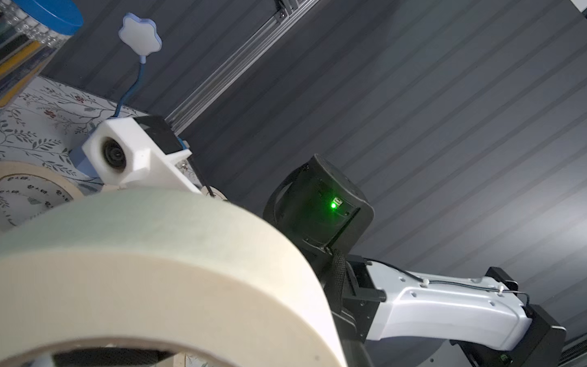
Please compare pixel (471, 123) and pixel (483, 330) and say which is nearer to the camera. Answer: pixel (483, 330)
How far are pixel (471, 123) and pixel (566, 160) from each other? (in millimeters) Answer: 214 millimetres
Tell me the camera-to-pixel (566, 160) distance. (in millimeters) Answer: 592 millimetres
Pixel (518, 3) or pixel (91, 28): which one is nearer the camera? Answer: pixel (91, 28)
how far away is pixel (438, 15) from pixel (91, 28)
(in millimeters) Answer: 745 millimetres
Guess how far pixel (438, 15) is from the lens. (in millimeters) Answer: 679 millimetres
